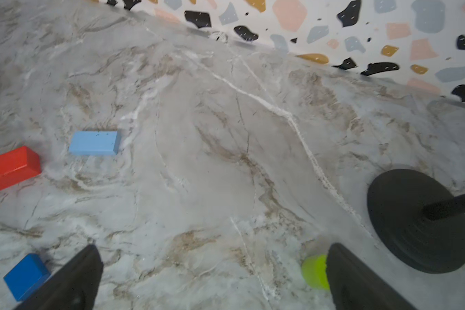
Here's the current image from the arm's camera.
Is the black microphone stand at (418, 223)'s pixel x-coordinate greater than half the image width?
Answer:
Yes.
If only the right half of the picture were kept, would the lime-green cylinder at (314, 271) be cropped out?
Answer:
No.
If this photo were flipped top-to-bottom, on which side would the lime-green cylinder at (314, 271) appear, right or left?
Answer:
Right.
